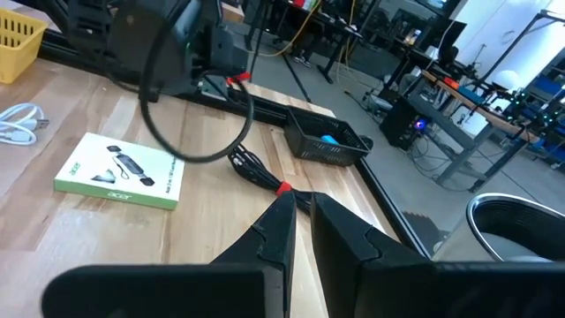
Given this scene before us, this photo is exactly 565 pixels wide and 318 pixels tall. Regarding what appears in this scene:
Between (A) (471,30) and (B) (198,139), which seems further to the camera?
(A) (471,30)

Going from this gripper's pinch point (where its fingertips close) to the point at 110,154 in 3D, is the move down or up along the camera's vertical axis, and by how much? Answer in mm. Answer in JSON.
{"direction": "up", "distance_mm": 22}

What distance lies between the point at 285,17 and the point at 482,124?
2672 mm

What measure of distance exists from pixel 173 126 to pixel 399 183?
256.2 cm

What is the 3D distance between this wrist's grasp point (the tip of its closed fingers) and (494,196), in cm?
18.8

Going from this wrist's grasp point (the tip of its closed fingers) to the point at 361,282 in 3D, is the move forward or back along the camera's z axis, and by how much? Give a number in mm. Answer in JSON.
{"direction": "back", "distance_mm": 48}

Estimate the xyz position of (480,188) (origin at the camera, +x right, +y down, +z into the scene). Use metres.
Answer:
(2.290, 0.359, 3.271)

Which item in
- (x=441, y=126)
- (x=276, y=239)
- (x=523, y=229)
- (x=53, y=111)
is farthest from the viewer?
(x=441, y=126)

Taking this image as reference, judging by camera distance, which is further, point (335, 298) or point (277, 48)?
point (277, 48)

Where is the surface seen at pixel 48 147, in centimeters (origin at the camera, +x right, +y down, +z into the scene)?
(-25.5, -1.0, 31.3)

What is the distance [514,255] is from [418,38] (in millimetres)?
4234

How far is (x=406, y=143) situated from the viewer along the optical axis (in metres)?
3.37

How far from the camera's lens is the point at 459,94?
3066mm

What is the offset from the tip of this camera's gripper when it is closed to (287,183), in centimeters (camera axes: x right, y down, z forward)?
(-0.2, 1.9, 30.6)

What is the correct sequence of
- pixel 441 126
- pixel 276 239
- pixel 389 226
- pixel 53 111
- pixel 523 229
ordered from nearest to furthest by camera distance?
pixel 276 239
pixel 523 229
pixel 53 111
pixel 389 226
pixel 441 126

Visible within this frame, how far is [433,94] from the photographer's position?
11.479 feet

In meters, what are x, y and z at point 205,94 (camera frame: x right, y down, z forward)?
(-0.138, -0.115, 0.522)

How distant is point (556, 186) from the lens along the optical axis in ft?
14.00

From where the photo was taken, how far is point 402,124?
10.936ft

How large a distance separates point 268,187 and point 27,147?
0.917ft

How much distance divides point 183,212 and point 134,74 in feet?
0.94

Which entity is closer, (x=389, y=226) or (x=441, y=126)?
(x=389, y=226)

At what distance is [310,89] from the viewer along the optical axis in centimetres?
376.8

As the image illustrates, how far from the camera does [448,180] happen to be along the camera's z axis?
123.25 inches

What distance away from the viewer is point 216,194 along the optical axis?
1.200ft

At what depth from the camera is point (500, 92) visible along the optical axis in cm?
298.7

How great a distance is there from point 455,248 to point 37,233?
332mm
